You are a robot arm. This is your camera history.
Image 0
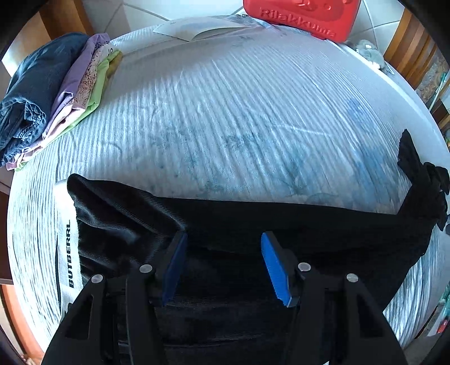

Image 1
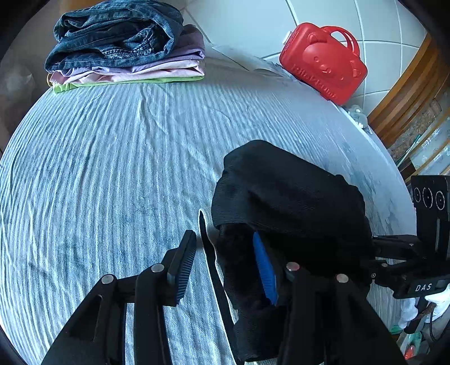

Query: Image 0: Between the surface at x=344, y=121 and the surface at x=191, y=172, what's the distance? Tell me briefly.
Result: Looks like 7.6 inches.
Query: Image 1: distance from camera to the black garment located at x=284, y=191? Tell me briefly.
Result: 4.4 inches or so.
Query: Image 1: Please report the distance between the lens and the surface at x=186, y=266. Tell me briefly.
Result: The camera is 4.0 inches from the surface at x=186, y=266.
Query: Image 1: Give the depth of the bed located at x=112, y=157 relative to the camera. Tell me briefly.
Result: Maybe 5.4 inches.
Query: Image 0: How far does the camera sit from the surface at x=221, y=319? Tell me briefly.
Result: Maybe 4.1 inches.
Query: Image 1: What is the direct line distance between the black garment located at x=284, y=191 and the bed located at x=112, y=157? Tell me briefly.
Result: Around 5.9 inches.
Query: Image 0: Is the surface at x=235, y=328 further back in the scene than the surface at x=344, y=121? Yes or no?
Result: No.
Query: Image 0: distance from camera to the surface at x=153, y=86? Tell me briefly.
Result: Depth: 7.3 inches.
